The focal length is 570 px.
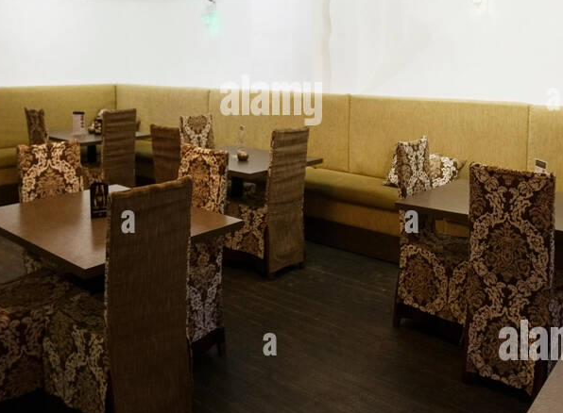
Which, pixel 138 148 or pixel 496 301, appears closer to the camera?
pixel 496 301

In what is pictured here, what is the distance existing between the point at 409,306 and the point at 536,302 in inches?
36.1

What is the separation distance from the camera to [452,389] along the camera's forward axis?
9.71ft

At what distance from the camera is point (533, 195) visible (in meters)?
2.58

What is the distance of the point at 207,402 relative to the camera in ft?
9.24

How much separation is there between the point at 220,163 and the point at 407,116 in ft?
7.83

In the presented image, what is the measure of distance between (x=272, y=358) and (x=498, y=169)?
1546mm

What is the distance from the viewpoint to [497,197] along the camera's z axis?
2.69 metres

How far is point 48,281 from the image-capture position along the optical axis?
285 centimetres

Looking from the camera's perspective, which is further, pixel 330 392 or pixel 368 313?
pixel 368 313

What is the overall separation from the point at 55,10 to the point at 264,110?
3.61 metres

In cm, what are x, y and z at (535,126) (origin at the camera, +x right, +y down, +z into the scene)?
(195, -63, 441)

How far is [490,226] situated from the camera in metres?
2.77

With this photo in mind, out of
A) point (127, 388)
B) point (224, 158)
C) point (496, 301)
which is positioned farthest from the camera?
point (224, 158)

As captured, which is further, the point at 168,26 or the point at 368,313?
the point at 168,26

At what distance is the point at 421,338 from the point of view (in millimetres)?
3460

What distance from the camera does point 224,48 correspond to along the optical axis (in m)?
7.49

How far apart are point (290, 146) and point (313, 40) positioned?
2556 millimetres

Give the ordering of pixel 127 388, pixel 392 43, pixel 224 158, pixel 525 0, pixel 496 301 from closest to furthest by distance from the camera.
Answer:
pixel 127 388, pixel 496 301, pixel 224 158, pixel 525 0, pixel 392 43

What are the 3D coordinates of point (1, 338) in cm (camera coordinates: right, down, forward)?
(-121, 56, 252)

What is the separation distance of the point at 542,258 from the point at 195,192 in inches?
74.3

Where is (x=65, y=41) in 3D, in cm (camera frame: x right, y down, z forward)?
(-303, -233, 779)

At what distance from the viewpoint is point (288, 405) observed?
9.15ft
